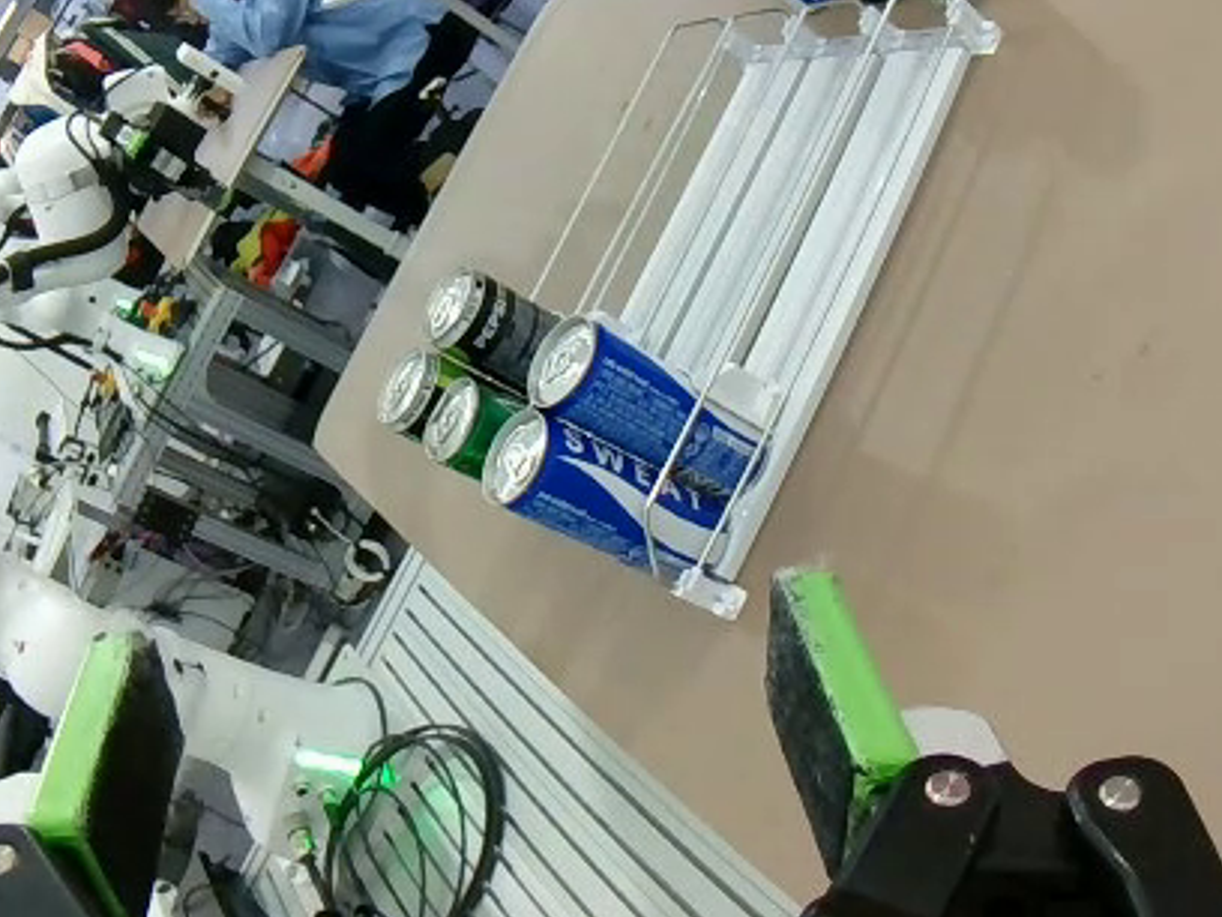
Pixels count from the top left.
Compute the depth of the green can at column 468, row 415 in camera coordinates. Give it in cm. About 60.4 centimetres.
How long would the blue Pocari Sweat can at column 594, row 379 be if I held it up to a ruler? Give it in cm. About 12.9 centimetres.
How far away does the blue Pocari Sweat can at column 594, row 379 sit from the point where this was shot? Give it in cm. About 53.2 centimetres.
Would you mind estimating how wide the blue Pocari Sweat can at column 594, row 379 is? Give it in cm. About 4.6 centimetres.
